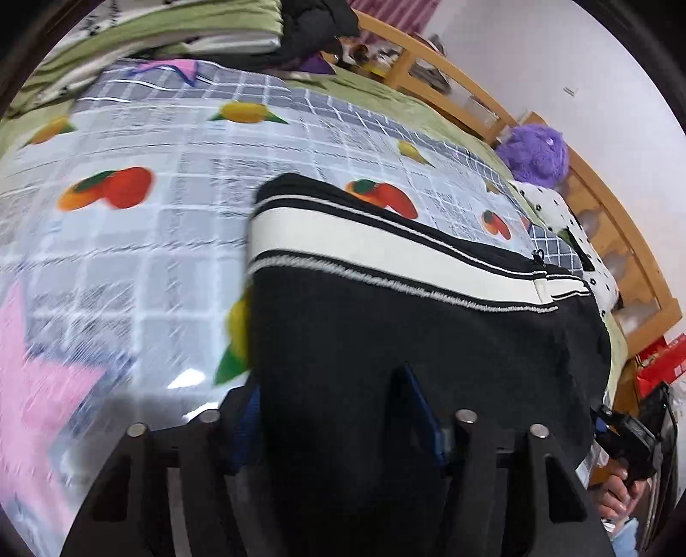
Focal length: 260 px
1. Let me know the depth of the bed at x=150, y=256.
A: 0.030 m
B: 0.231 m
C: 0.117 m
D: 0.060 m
C
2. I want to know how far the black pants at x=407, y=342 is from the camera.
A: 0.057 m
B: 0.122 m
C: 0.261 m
B
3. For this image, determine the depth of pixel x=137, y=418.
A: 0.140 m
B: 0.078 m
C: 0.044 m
B
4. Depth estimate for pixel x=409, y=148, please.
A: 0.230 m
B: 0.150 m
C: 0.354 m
C
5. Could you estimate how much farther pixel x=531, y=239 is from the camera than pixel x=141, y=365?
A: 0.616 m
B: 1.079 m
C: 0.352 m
C
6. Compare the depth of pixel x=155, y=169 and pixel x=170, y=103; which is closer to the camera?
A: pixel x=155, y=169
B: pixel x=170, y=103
A
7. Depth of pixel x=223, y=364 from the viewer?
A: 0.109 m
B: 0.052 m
A
